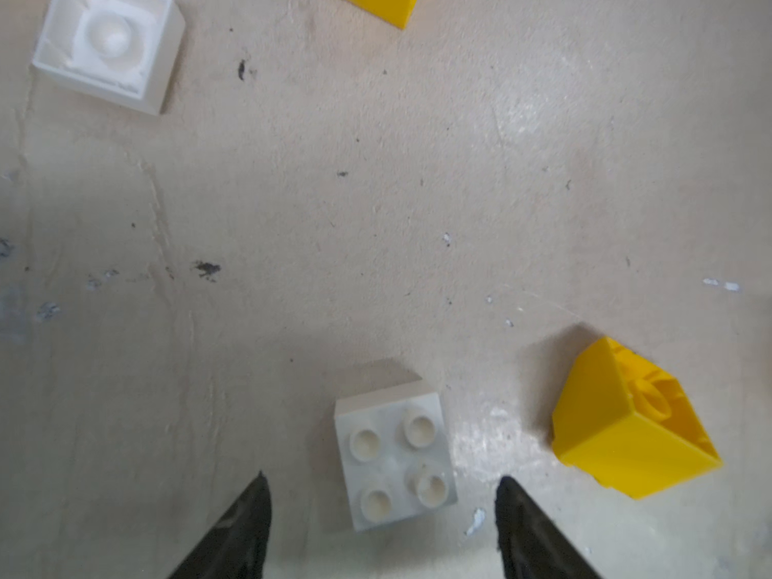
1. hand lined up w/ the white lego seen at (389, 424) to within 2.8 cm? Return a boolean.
true
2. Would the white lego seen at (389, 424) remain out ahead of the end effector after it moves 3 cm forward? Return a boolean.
false
